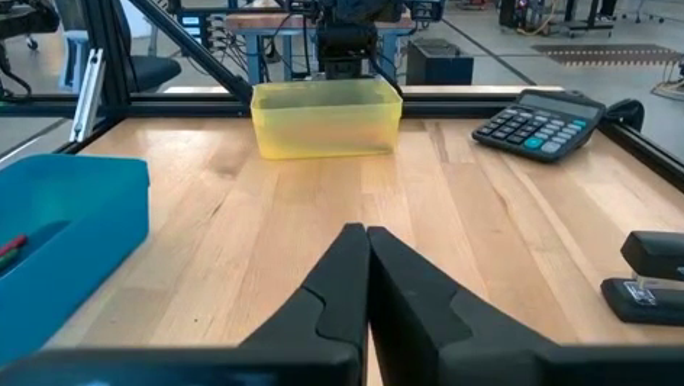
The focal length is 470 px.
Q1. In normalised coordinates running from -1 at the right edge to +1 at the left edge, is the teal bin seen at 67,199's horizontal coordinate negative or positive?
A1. positive

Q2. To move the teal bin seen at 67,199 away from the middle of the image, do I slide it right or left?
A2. left

